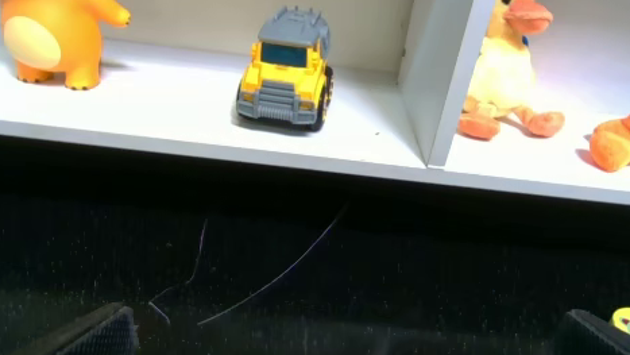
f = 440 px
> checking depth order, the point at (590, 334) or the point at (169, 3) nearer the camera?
The point at (590, 334) is in front.
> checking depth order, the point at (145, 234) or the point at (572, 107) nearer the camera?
The point at (145, 234) is in front.
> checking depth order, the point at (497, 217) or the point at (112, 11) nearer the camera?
The point at (112, 11) is in front.
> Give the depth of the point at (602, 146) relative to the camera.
Its depth is about 13.1 inches.
